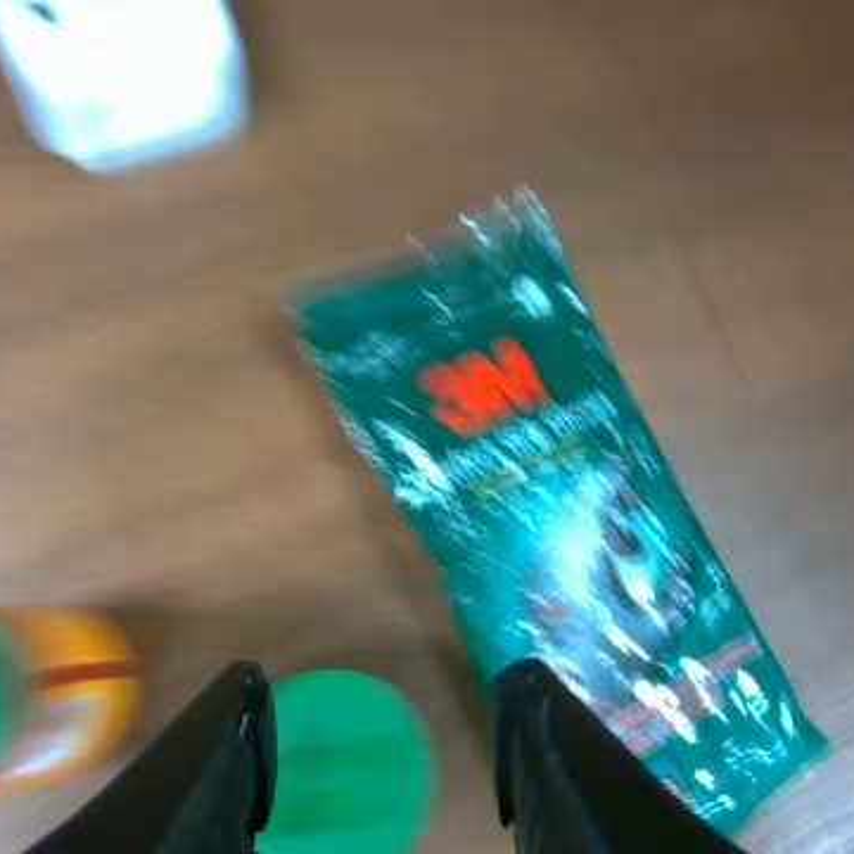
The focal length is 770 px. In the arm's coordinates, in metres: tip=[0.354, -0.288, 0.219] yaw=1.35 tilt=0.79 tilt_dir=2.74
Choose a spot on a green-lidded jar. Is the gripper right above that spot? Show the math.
Green-lidded jar: pixel (352, 736)
Where the gripper would land: (300, 687)
Gap right in the picture ≈ 0.016 m
Gap up in the picture ≈ -0.014 m
Picture right, in the arm's axes = (cos(yaw), sin(yaw)) = (cos(1.35), sin(1.35)) = (0.219, 0.976)
Picture up, in the arm's axes = (-sin(yaw), cos(yaw)) = (-0.976, 0.219)
Move = gap right × picture right + gap up × picture up = 0.016 × (0.219, 0.976) + (-0.014) × (-0.976, 0.219) = (0.017, 0.013) m
Target = tip + move = (0.354, -0.288) + (0.017, 0.013) = (0.371, -0.275) m
Length of the move = √(0.017² + 0.013²) = 0.021 m
Lined up (within 0.02 m)? 0.021 ≥ 0.02, so no
